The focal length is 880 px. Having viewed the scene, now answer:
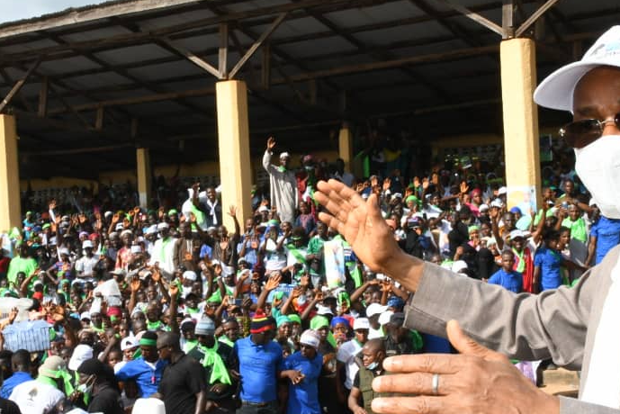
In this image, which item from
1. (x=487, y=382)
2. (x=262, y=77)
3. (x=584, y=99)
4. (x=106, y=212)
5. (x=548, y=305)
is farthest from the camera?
(x=106, y=212)

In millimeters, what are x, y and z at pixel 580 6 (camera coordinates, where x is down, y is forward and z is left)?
(-3365, 14665, -4549)

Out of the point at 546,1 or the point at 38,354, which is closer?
the point at 38,354

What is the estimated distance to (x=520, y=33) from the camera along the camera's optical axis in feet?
42.2

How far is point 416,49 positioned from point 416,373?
54.7 ft

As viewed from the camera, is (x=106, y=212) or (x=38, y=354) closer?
(x=38, y=354)

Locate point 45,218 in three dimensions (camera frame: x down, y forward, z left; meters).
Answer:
(0.28, 21.76, 6.42)

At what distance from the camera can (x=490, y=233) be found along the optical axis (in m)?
12.0

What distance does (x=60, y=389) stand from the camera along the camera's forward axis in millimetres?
8011

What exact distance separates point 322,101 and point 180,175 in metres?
7.49

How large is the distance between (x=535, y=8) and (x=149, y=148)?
12617mm

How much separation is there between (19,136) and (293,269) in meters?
14.7

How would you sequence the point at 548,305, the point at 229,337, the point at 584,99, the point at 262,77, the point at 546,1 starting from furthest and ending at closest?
the point at 262,77 > the point at 546,1 > the point at 229,337 > the point at 548,305 > the point at 584,99

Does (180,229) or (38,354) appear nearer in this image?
(38,354)

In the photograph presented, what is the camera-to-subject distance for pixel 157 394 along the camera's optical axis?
799 cm

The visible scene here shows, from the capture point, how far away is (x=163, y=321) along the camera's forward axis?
1002 centimetres

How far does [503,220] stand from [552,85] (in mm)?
10468

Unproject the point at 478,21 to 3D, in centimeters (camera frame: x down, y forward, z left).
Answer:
(-274, 1293, -248)

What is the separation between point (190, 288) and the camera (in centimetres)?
1188

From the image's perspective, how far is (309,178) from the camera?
16742 mm

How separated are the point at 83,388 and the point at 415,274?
6326 mm

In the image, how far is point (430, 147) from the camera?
2280 cm

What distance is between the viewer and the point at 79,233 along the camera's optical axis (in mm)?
17652
